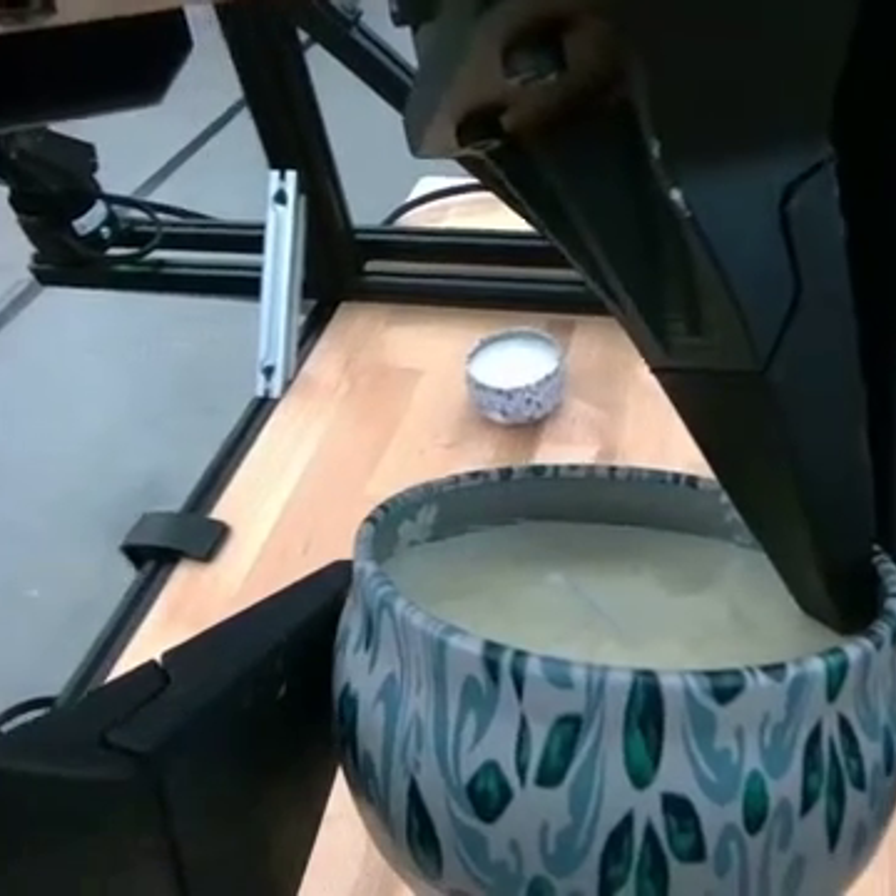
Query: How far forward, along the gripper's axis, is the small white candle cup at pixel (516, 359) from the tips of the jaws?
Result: 38.9 centimetres
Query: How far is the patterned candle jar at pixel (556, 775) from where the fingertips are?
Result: 4.3 centimetres
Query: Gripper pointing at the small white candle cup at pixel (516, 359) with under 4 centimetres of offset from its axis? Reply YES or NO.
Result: NO
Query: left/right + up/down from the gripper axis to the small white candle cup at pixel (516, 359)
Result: left 1.9 centimetres, then down 6.5 centimetres
